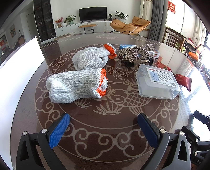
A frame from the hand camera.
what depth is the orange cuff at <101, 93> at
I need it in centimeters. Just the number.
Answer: 12.8
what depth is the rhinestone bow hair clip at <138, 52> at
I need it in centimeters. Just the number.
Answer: 17.1
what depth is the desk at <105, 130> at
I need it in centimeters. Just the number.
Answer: 11.5
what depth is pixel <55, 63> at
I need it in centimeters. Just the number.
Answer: 23.1
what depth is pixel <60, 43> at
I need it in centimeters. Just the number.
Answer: 36.1
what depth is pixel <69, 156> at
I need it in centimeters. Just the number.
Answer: 8.7
